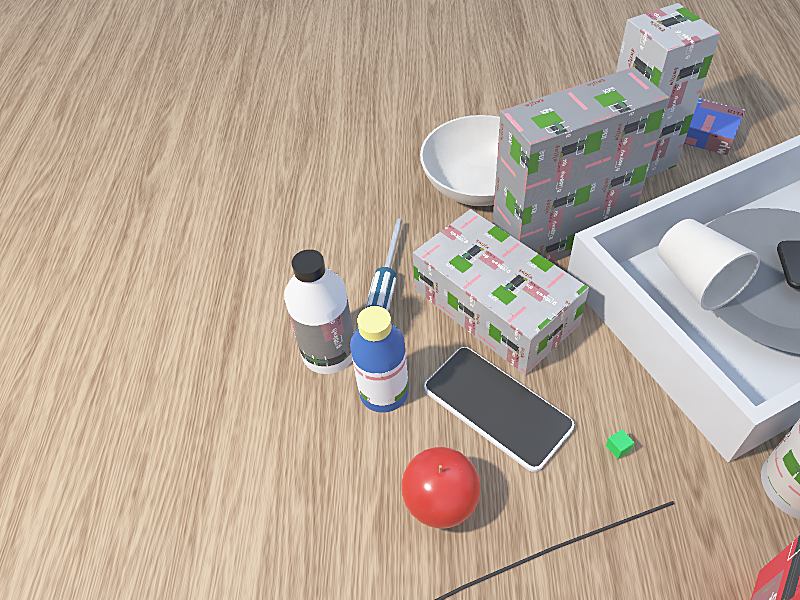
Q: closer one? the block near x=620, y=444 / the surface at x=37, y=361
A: The block near x=620, y=444 is nearer.
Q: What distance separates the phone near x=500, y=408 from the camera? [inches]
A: Estimated at 27.5 inches.
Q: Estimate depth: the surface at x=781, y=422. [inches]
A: The depth is 25.3 inches.
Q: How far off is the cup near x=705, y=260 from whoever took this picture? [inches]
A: I'd estimate 27.7 inches.
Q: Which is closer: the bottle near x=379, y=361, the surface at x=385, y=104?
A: the bottle near x=379, y=361
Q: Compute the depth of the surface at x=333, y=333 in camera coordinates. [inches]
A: About 27.3 inches from the camera.
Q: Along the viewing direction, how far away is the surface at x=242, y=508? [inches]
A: About 25.9 inches from the camera.
